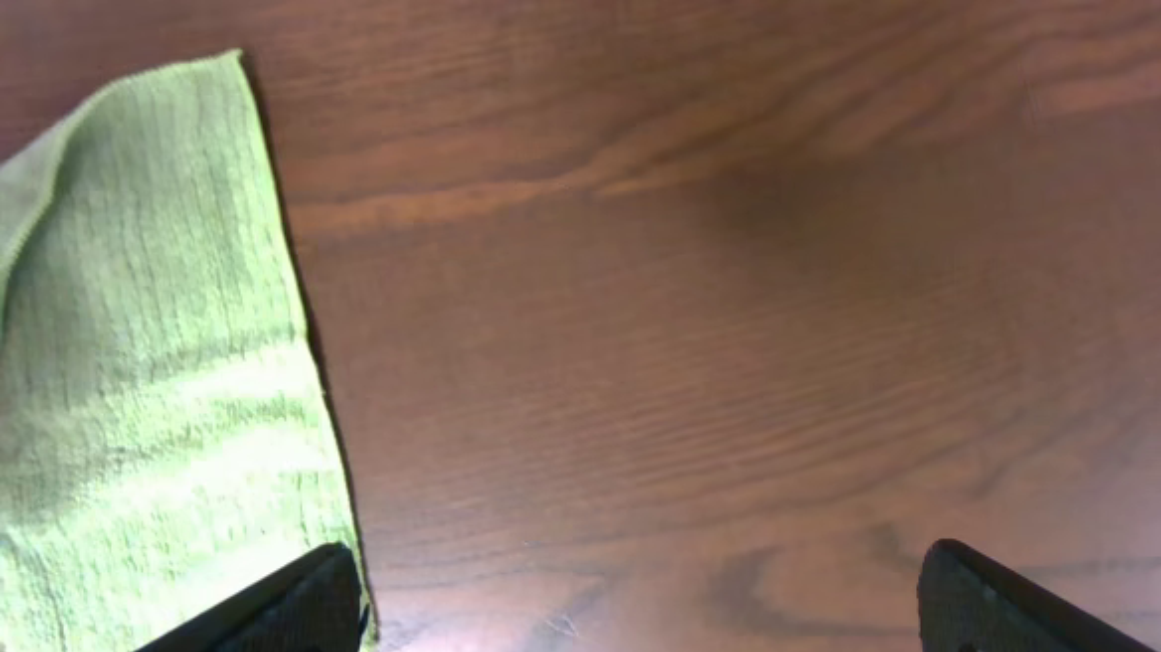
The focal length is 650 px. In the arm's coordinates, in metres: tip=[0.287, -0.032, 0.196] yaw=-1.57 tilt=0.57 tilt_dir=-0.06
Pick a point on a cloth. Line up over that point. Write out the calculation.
Cloth: at (173, 476)
Where the gripper would land: (614, 493)
Gap right in the image ≈ -0.202 m
Gap up in the image ≈ 0.005 m
Image right, in the arm's axes = (cos(yaw), sin(yaw)) = (cos(-1.57), sin(-1.57)) = (0.001, -1.000)
Image up, in the arm's axes = (-sin(yaw), cos(yaw)) = (1.000, 0.001)
Move = gap right * image right + gap up * image up = -0.202 * (0.001, -1.000) + 0.005 * (1.000, 0.001) = (0.005, 0.202) m
New position = tip + move = (0.287, -0.032) + (0.005, 0.202) = (0.292, 0.170) m
Distance to move = sqrt(0.005^2 + 0.202^2) = 0.202 m
Lined up already (within 0.02 m)? 0.202 >= 0.02, so no
